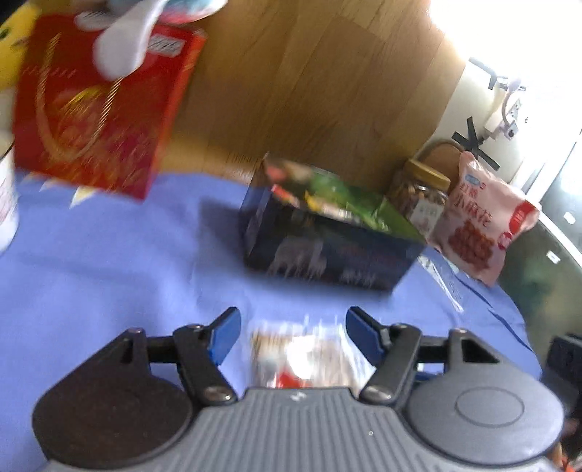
**Question:** Locate a yellow lid and estimate the distance from the camera (inches). It may not be in the frame, in which case answer "unknown".
**Answer:** column 429, row 174, 16 inches

**Question:** How far off is the pink snack bag from whoever took this picture, in inches? A rough figure will do. Number only. It may not be in the frame, in which case answer "unknown".
**Answer:** 18

**Question:** At which pixel can you see the dark box, and how far away, in inches? It may not be in the frame, in which case answer "unknown".
**Answer:** column 327, row 240, 10 inches

**Question:** What depth would a depth sensor at the camera report for the spot at column 189, row 333, in inches? A rough figure will do. Number only.
**Answer:** 4

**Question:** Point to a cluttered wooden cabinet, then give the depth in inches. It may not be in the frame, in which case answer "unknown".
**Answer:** unknown

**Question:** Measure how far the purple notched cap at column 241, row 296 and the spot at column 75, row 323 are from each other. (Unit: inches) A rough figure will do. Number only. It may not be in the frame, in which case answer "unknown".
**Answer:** unknown

